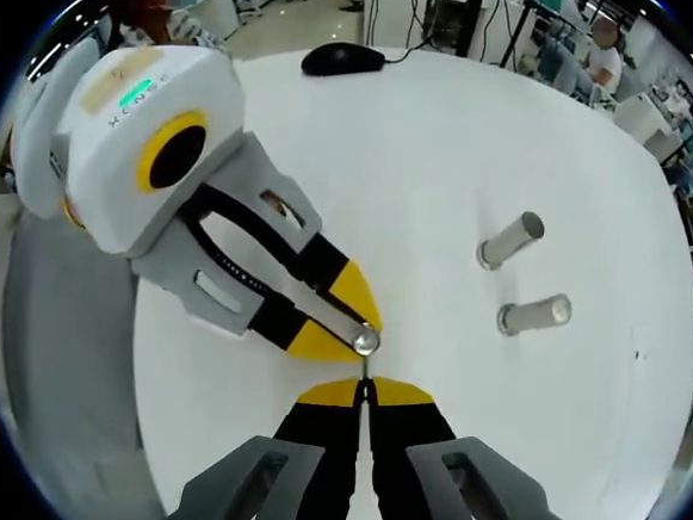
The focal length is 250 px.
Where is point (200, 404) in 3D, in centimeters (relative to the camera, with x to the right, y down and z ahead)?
(-12.2, 11.7, 15.7)

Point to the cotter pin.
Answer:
(364, 367)

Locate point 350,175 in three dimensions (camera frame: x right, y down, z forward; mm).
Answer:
(3, -74, 213)

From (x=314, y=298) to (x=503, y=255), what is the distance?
14.3 cm

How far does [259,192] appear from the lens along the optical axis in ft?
0.365

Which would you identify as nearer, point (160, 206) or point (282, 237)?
point (160, 206)

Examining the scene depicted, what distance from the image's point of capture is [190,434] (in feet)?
0.486

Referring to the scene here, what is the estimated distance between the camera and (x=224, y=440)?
0.148 metres

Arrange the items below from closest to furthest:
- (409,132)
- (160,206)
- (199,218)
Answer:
(160,206)
(199,218)
(409,132)

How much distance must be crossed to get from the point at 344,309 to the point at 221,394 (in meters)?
0.128

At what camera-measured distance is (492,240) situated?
0.171 metres

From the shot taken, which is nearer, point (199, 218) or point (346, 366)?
point (199, 218)

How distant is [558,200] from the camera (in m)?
0.201

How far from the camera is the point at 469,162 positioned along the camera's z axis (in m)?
0.215

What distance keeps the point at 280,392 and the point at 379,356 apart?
7.7cm

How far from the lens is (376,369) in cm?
16.4

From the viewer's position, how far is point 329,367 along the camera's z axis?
166 millimetres

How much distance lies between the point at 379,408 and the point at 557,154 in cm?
35.7
